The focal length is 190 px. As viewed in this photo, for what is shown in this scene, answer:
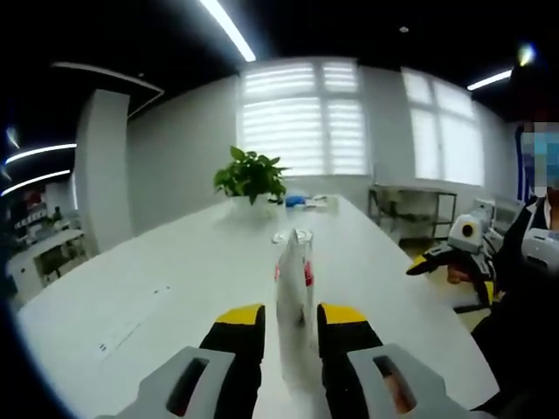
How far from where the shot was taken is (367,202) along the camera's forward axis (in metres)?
2.243

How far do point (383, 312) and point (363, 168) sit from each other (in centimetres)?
222.5

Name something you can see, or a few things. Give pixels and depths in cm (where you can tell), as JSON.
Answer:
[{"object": "white table", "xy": [175, 288], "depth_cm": 34.9}, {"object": "tube", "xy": [292, 288]}, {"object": "potted plant", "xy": [251, 175], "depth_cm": 83.0}, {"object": "bottle", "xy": [308, 272]}]

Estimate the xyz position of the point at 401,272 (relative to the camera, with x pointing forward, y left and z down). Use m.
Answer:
(0.365, -0.266, 0.122)

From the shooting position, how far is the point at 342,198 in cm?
149.3

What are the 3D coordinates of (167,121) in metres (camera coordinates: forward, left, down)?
(2.172, 1.934, -1.588)

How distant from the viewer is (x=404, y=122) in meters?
1.864

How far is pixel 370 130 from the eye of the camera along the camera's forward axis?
1.984m

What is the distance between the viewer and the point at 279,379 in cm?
16.2

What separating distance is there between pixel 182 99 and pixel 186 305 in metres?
3.076

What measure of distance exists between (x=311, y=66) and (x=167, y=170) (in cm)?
261.0

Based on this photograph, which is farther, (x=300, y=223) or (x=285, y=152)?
(x=285, y=152)

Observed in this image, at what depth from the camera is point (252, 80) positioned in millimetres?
1993

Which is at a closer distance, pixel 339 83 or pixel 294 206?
pixel 294 206

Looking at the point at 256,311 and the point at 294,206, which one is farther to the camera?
the point at 294,206

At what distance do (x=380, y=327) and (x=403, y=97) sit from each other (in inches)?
111.81

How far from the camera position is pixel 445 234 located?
78.77 inches

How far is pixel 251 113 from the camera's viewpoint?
83.66 inches
